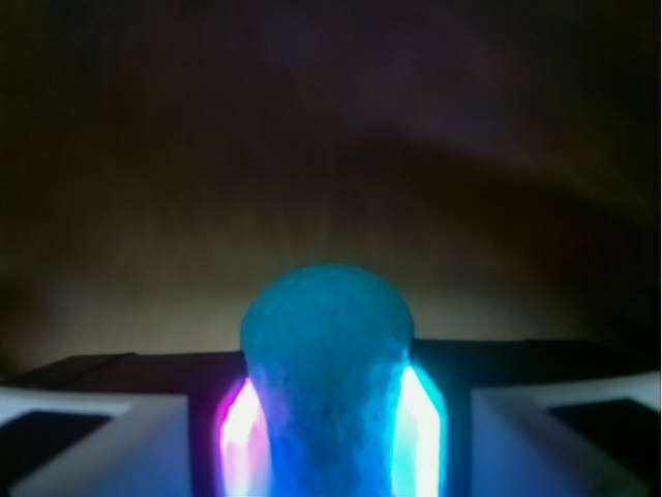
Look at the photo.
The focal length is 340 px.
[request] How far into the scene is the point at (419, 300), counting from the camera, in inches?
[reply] Around 3.4 in.
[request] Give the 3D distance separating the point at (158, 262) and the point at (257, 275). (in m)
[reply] Around 0.026 m.
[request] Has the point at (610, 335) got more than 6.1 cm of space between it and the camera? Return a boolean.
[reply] True
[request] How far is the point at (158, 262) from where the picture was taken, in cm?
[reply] Around 8.7 cm.
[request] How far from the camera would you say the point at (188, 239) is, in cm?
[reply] Around 8.7 cm.
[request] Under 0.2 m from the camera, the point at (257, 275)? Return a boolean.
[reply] True
